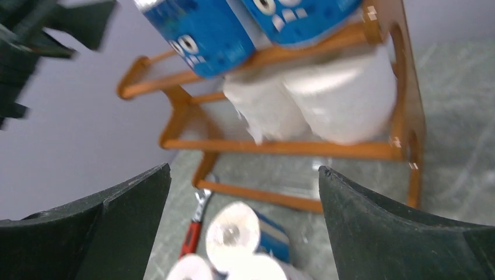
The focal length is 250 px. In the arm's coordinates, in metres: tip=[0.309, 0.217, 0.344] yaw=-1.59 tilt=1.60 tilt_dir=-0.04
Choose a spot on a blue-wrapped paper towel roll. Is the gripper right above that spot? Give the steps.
Blue-wrapped paper towel roll: at (203, 30)
Going straight down, the gripper lands: below the picture
Error right in the picture ≈ -0.033 m
Error up in the picture ≈ 0.167 m
Picture right, in the arm's axes = (cos(yaw), sin(yaw)) = (cos(-1.59), sin(-1.59)) = (-0.019, -1.000)
Picture up, in the arm's axes = (-sin(yaw), cos(yaw)) = (1.000, -0.019)
Move = error right × picture right + error up × picture up = -0.033 × (-0.019, -1.000) + 0.167 × (1.000, -0.019) = (0.168, 0.030) m
Goal = tip + move = (0.309, 0.217) + (0.168, 0.030) = (0.477, 0.247) m
Length of the move = √(0.168² + 0.030²) = 0.171 m
Lined up (within 0.02 m)? 0.171 ≥ 0.02, so no
